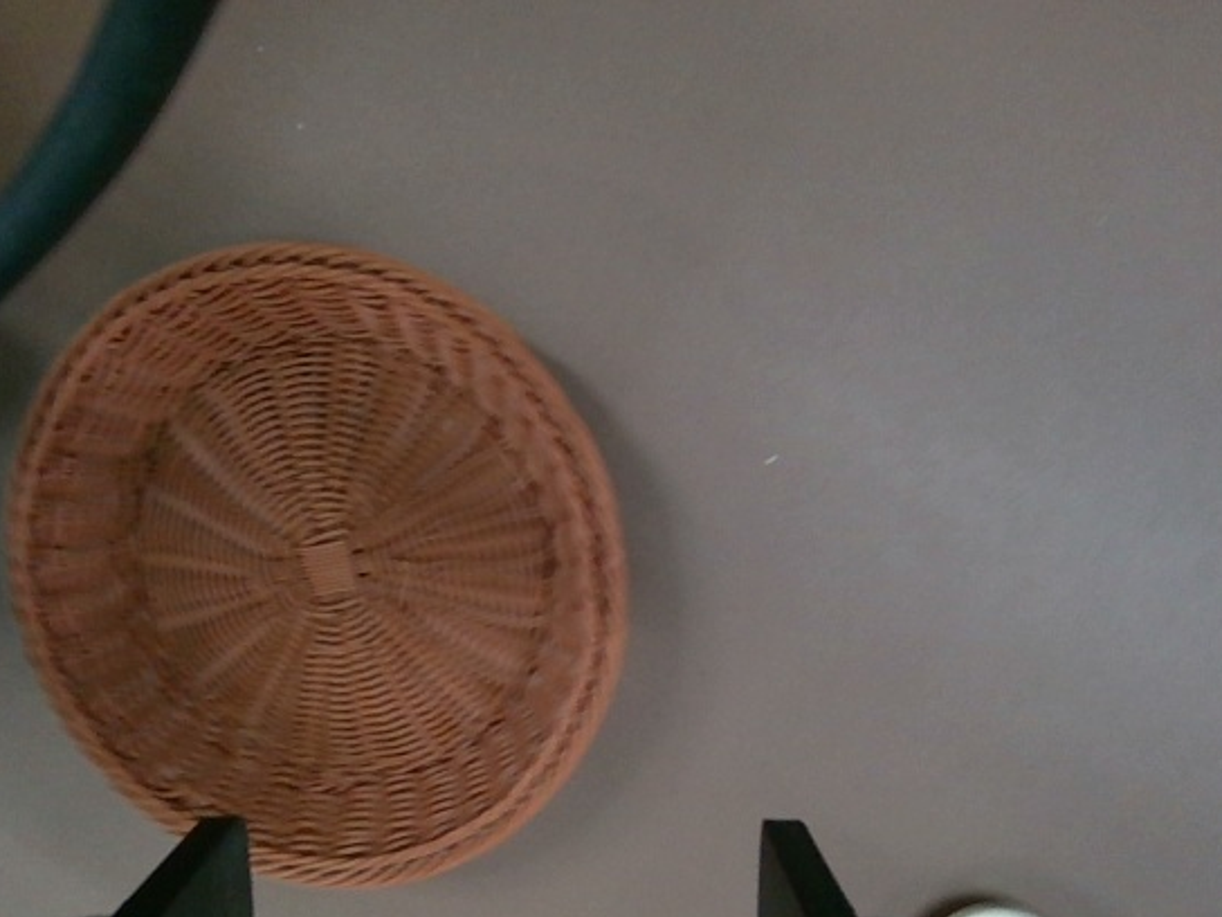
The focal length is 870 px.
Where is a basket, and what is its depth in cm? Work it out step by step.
Location: (317, 560)
Edge pixels: (317, 246), (317, 884)
Span in pixels = 884 - 246 = 638 px
Physical span ~ 28.8 cm
Distance = focal length * physical span / span in pixels = 870 * 28.8 / 638 = 39.3 cm
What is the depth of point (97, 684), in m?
0.427
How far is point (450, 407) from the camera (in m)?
0.401
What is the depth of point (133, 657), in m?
0.440
